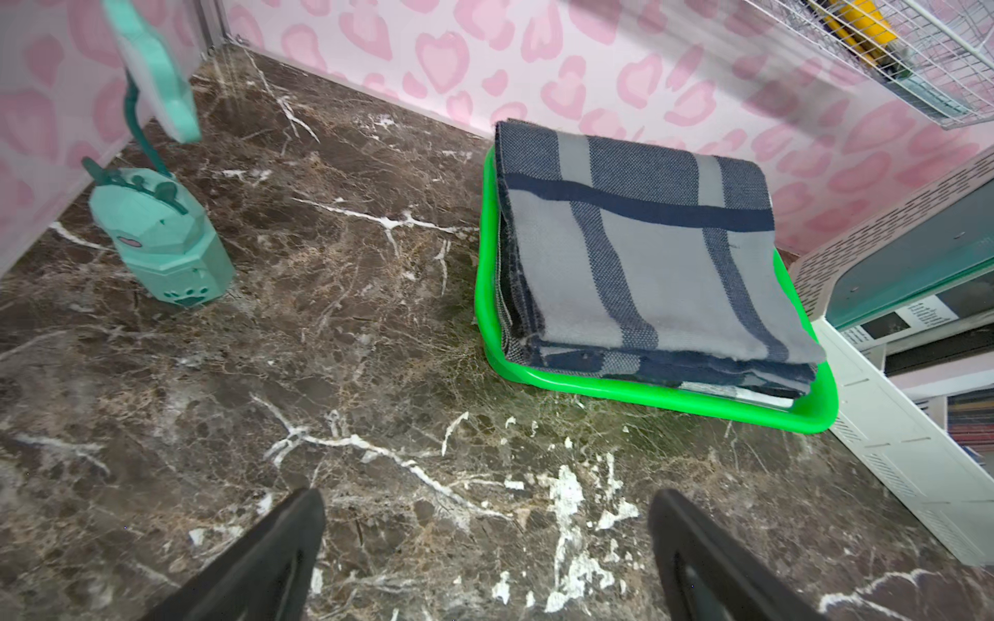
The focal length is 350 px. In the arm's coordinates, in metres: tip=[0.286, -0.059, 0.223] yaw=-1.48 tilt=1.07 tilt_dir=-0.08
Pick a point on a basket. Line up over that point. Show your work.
Basket: at (644, 395)
Spot straight below the gripper: (405, 533)
Error right in the picture ~ 0.167 m
Error up in the picture ~ 0.085 m
Picture right, in the arm's axes = (cos(yaw), sin(yaw)) = (cos(-1.48), sin(-1.48)) = (0.091, -0.996)
Picture up, in the arm's axes = (-sin(yaw), cos(yaw)) = (0.996, 0.091)
Move = error right * picture right + error up * picture up = 0.167 * (0.091, -0.996) + 0.085 * (0.996, 0.091) = (0.100, -0.159) m
New position = tip + move = (0.286, -0.059) + (0.100, -0.159) = (0.386, -0.218) m
Distance to move = sqrt(0.100**2 + (-0.159)**2) = 0.188 m
Lined up before the move (within 0.02 m)? 0.188 >= 0.02, so no
